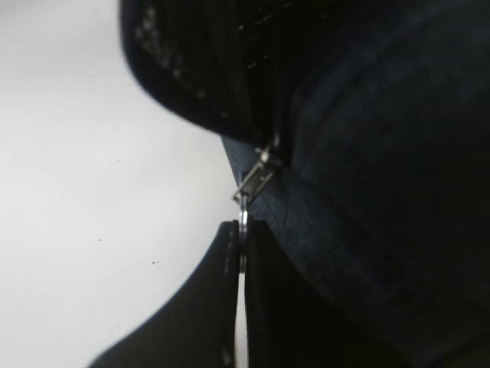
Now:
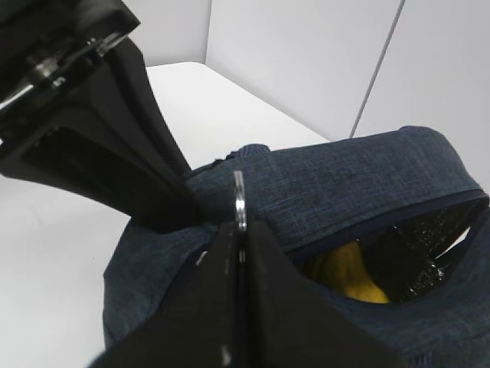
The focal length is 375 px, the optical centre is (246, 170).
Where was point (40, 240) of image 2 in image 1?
[98, 48]
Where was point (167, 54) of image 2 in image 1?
out of view
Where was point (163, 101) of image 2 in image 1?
out of view
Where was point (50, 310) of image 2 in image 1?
[112, 128]
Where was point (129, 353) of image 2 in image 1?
on the gripper
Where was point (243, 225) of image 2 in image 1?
on the gripper
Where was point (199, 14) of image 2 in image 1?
out of view
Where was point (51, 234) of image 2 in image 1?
[111, 41]
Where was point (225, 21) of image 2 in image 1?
out of view
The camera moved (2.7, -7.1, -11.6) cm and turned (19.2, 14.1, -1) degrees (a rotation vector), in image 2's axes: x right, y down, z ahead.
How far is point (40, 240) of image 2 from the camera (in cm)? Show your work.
In image 1: (98, 48)
Lens distortion: small
Corrected for the turn = (98, 48) rotated by (-19.2, -14.1, 1) degrees = (-10, 167)
Disparity in y = 167 − 240 = -73 px
Pixels from centre = 167 − 170 = -3 px
Depth = (focal length × move down − pixels from centre × move ahead) ÷ disparity = (375 × (-7.1) − (-3) × (-11.6)) ÷ (-73) = (-2662.5 − 34.8) ÷ (-73) = -2697.3 ÷ (-73) = 36.9 cm
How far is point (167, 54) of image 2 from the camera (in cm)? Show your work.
In image 1: out of view, so can't triangulate
Estimated depth ≈ 86.8 cm
